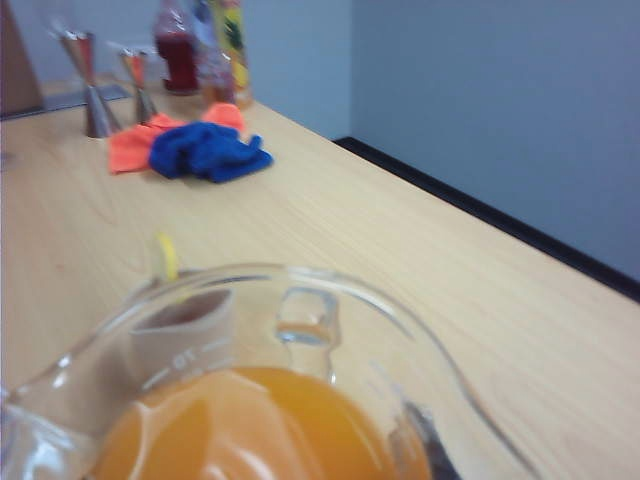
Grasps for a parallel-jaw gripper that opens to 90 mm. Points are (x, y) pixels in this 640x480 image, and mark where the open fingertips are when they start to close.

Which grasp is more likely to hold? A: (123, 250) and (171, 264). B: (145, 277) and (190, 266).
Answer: B

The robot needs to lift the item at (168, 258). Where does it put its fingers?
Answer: [[145, 284], [194, 273]]

